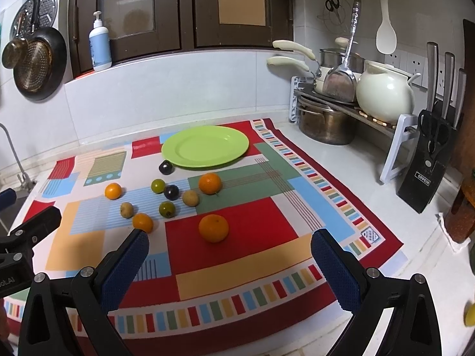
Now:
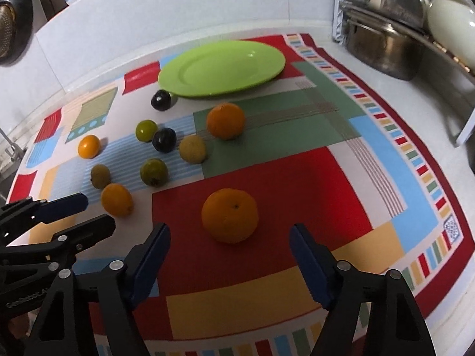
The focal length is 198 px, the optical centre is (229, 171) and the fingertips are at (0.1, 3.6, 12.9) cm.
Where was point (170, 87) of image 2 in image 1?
[170, 159]
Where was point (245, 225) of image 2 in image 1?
[221, 232]
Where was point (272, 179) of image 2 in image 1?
[236, 214]
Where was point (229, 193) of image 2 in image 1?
[213, 215]
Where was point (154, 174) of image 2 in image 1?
[169, 209]
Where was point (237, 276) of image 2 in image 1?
[218, 261]
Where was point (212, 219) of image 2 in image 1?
[205, 228]
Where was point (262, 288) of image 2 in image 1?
[232, 266]
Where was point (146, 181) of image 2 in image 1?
[163, 214]
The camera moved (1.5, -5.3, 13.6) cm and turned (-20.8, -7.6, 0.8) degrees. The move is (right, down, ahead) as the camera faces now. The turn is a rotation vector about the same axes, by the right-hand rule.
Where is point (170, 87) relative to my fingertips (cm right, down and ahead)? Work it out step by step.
Same point in image 1: (170, 159)
Lens distortion: too large to triangulate
Depth ≈ 26.9 cm
Right of the camera ≈ -9.0 cm
Down from the camera ≈ -12.5 cm
From the fingertips = (right, down, depth) - fingertips = (-9.0, -12.5, 26.9) - (0.1, 3.6, 12.9) = (-9.1, -16.1, 14.0) cm
Between the fingers? no
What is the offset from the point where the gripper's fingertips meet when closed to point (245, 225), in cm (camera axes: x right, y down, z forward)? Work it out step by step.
Same point in image 1: (221, 232)
Lens distortion: small
Without the rotation = (221, 232) rotated by (20.8, 7.6, -0.8) degrees = (248, 158)
Disparity in y = 158 - 225 = -67 px
Pixels from centre = 158 - 171 = -13 px
Depth = (focal length * move down - pixels from centre * move ahead) / disparity = (198 * (-5.3) - (-13) * 13.6) / (-67) = (-1049.4 - (-176.8)) / (-67) = -872.6 / (-67) = 13.0 cm
Right of the camera ≈ 1.0 cm
Down from the camera ≈ 3.7 cm
From the fingertips = (right, down, depth) - fingertips = (1.0, 3.7, 13.0) - (0.1, 3.6, 12.9) = (0.9, 0.1, 0.1) cm
Between the fingers? yes
